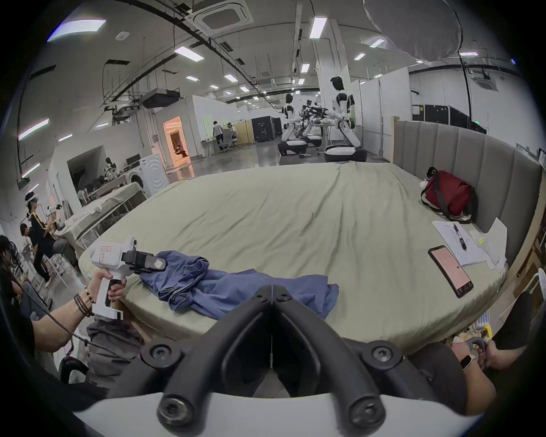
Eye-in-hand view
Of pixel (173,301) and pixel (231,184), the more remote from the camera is pixel (231,184).
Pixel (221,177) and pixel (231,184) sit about 10.4 in from each other.
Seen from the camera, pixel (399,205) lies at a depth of 19.4 in.
